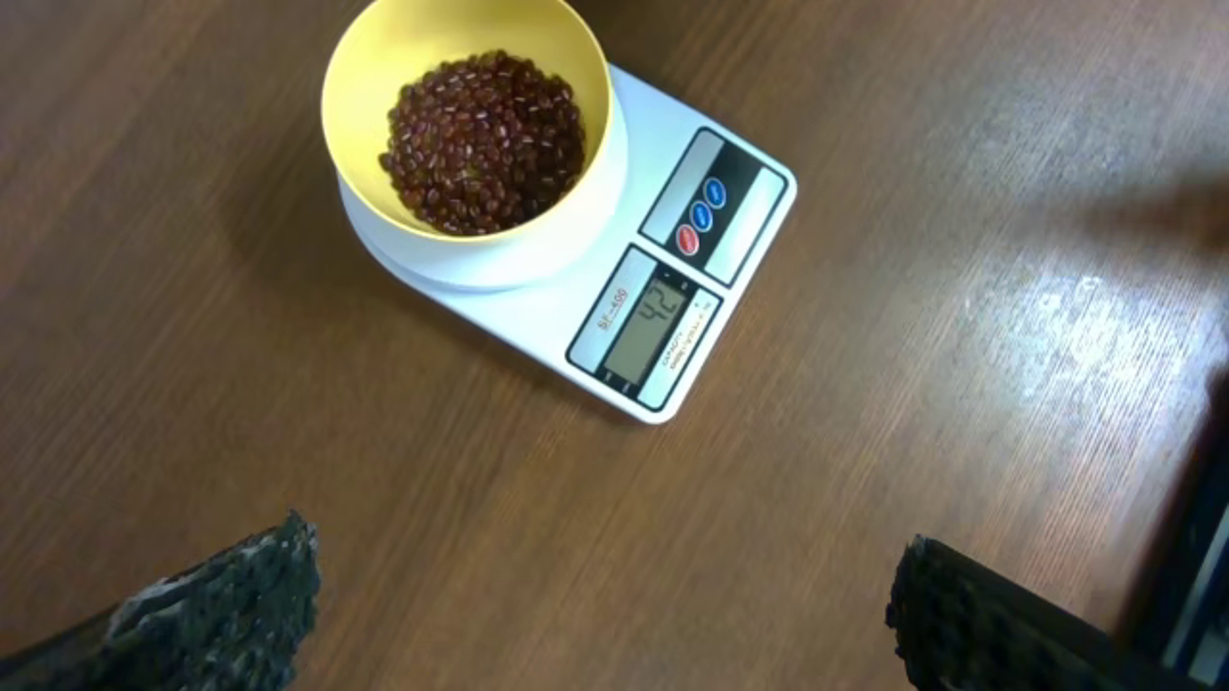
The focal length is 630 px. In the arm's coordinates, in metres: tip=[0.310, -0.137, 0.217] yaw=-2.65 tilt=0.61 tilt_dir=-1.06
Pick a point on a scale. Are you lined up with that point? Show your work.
Scale: pixel (607, 298)
Where the gripper would land if lowered vertically: (618, 479)
Offset right in the image ≈ -0.007 m
Offset up in the image ≈ 0.089 m
Image right, in the arm's axes = (cos(yaw), sin(yaw)) = (cos(-2.65), sin(-2.65)) = (-0.882, -0.472)
Image up, in the arm's axes = (-sin(yaw), cos(yaw)) = (0.472, -0.882)
Move = offset right * image right + offset up * image up = -0.007 * (-0.882, -0.472) + 0.089 * (0.472, -0.882) = (0.048, -0.075) m
Target = tip + move = (0.310, -0.137) + (0.048, -0.075) = (0.358, -0.212) m
Distance to move = sqrt(0.048^2 + (-0.075)^2) = 0.089 m
Lined up (within 0.02 m)? 0.089 >= 0.02, so no
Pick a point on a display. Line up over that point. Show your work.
Display: pixel (634, 352)
Where the gripper would land if lowered vertically: (618, 479)
Offset right in the image ≈ 0.007 m
Offset up in the image ≈ 0.063 m
Image right, in the arm's axes = (cos(yaw), sin(yaw)) = (cos(-2.65), sin(-2.65)) = (-0.882, -0.472)
Image up, in the arm's axes = (-sin(yaw), cos(yaw)) = (0.472, -0.882)
Move = offset right * image right + offset up * image up = 0.007 * (-0.882, -0.472) + 0.063 * (0.472, -0.882) = (0.024, -0.059) m
Target = tip + move = (0.310, -0.137) + (0.024, -0.059) = (0.334, -0.196) m
Distance to move = sqrt(0.024^2 + (-0.059)^2) = 0.064 m
Already lined up (within 0.02 m)? 0.064 >= 0.02, so no
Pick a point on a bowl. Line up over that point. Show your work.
Bowl: pixel (411, 35)
Where the gripper would land if lowered vertically: (618, 479)
Offset right in the image ≈ -0.096 m
Offset up in the image ≈ 0.200 m
Image right, in the arm's axes = (cos(yaw), sin(yaw)) = (cos(-2.65), sin(-2.65)) = (-0.882, -0.472)
Image up, in the arm's axes = (-sin(yaw), cos(yaw)) = (0.472, -0.882)
Move = offset right * image right + offset up * image up = -0.096 * (-0.882, -0.472) + 0.200 * (0.472, -0.882) = (0.179, -0.131) m
Target = tip + move = (0.310, -0.137) + (0.179, -0.131) = (0.489, -0.268) m
Distance to move = sqrt(0.179^2 + (-0.131)^2) = 0.222 m
Already lined up (within 0.02 m)? 0.222 >= 0.02, so no
